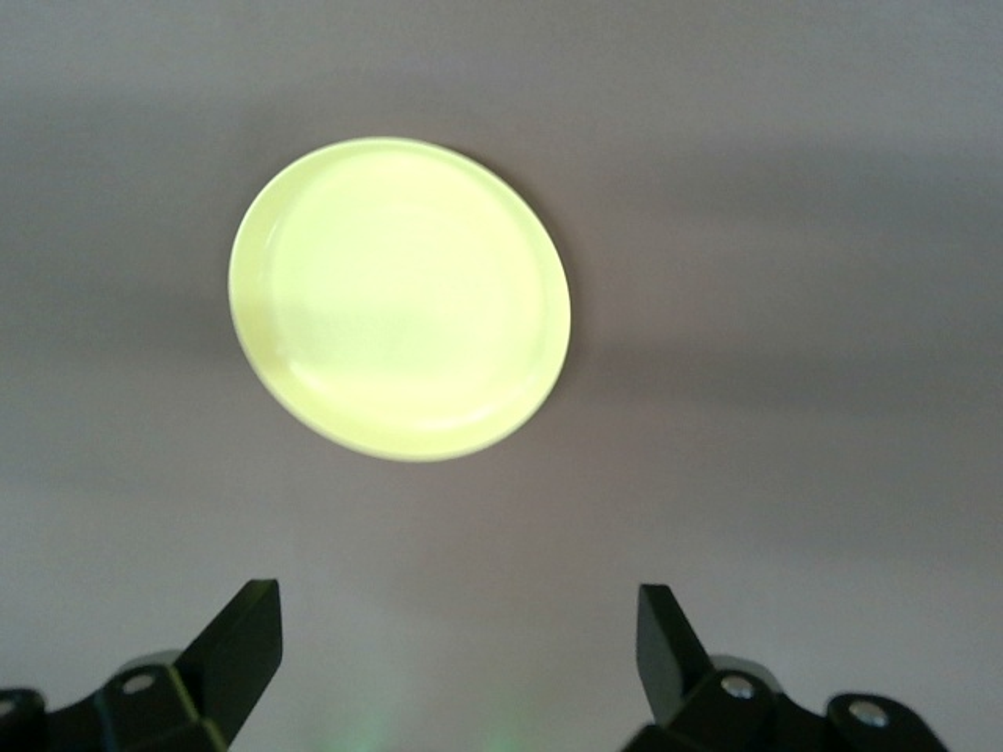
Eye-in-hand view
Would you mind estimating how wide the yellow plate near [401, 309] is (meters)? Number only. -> 0.184
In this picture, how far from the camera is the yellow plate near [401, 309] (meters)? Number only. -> 0.339
